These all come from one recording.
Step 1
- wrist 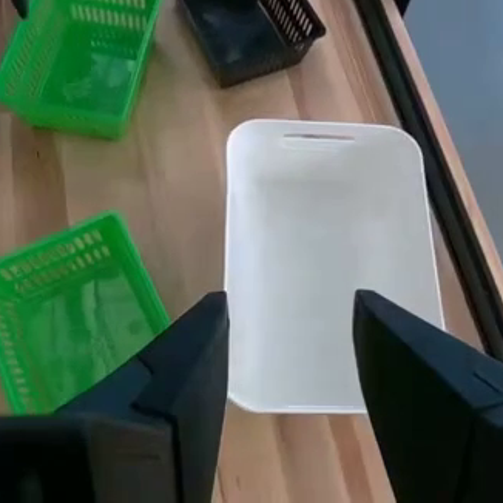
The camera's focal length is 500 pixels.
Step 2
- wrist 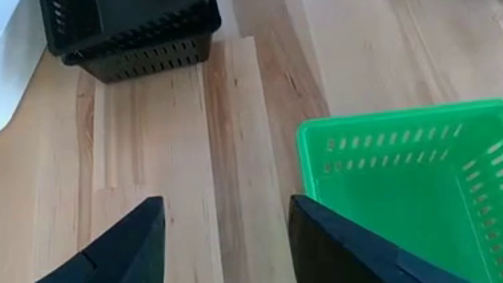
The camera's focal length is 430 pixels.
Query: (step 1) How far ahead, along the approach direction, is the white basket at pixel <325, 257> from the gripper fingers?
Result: approx. 294 millimeters
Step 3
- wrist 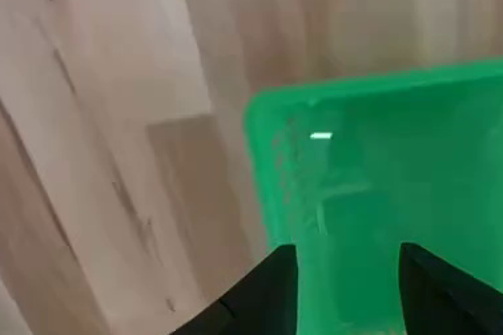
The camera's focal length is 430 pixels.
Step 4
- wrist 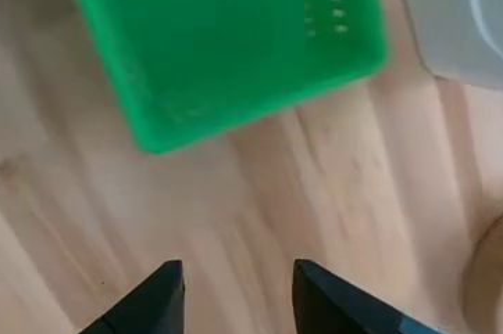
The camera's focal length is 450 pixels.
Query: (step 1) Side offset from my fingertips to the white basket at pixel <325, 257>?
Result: right: 54 millimeters
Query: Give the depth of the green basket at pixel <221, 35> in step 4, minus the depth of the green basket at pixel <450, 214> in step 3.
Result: 33 millimeters
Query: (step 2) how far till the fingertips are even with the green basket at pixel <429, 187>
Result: approx. 150 millimeters
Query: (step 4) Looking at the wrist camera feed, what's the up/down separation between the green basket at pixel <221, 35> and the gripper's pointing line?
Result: up: 55 millimeters
